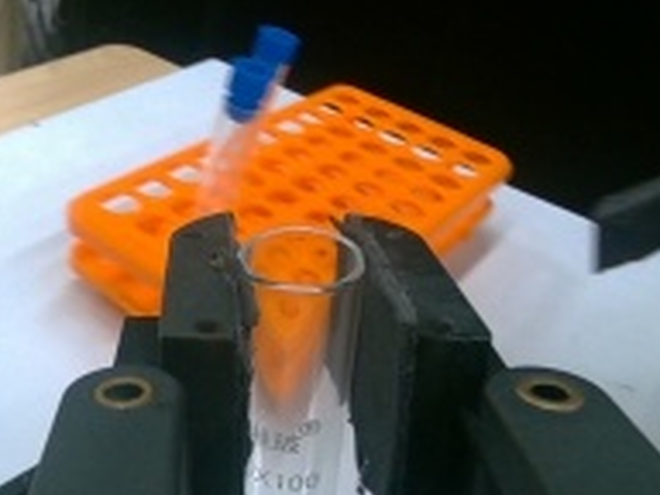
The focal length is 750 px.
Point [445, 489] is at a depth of 8cm.
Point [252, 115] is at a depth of 28cm.
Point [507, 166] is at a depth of 45cm.
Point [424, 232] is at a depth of 37cm.
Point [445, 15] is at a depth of 114cm.
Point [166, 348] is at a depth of 8cm.
